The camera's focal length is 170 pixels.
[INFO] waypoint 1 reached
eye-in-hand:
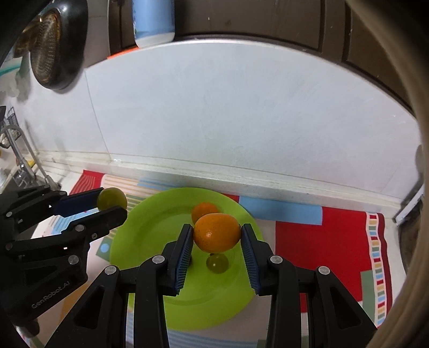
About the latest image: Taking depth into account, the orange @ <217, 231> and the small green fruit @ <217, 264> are 4 inches apart.
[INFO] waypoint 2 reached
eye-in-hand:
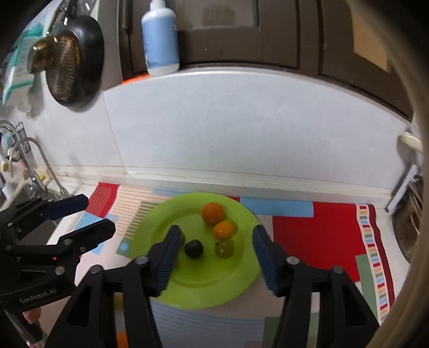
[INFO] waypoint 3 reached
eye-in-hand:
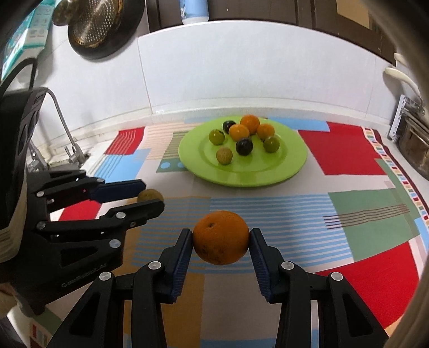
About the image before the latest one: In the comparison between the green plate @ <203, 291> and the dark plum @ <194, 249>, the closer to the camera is the green plate.
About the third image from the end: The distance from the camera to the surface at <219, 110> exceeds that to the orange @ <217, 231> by 4 inches.
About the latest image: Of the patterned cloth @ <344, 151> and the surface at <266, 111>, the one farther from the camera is the surface at <266, 111>.
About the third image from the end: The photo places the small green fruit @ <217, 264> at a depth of 7 inches.
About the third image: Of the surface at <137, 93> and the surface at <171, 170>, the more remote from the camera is the surface at <137, 93>.
